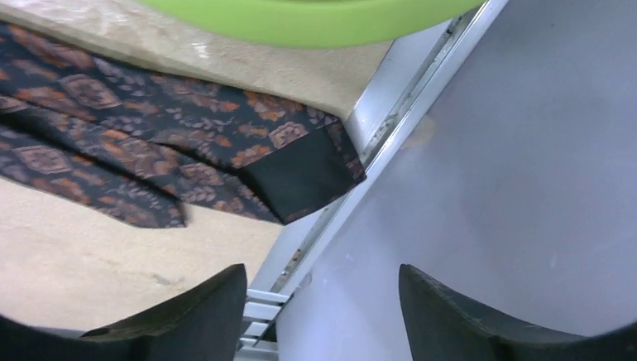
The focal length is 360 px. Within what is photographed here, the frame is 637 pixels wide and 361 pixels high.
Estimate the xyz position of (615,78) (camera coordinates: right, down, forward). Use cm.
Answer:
(11.3, -3.9, 13.2)

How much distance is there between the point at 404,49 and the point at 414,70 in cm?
1.7

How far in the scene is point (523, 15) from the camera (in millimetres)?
164

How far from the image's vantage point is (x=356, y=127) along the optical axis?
0.18 metres

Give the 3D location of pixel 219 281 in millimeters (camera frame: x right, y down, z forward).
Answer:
(-31, 32, 115)

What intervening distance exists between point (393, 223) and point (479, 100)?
0.09m

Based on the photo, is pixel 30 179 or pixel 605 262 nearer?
pixel 605 262

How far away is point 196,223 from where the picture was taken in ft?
0.68

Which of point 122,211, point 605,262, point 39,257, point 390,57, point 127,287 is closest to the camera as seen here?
point 605,262

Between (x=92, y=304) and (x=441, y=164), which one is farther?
(x=92, y=304)

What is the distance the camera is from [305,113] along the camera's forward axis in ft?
0.54

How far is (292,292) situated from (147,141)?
18.5cm

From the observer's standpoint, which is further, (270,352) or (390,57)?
(270,352)

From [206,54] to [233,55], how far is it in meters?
0.01

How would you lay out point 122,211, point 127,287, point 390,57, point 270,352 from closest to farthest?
point 390,57, point 122,211, point 127,287, point 270,352

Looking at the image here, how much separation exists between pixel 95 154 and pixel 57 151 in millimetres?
14

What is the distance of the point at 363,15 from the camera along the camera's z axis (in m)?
0.07

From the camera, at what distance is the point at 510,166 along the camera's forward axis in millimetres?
164

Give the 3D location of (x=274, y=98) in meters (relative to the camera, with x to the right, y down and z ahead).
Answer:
(-0.020, -0.036, 0.160)

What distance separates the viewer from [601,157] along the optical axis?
0.427ft

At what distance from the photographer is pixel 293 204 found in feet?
0.67

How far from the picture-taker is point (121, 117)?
15.7 cm

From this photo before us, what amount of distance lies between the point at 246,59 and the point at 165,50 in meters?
0.03
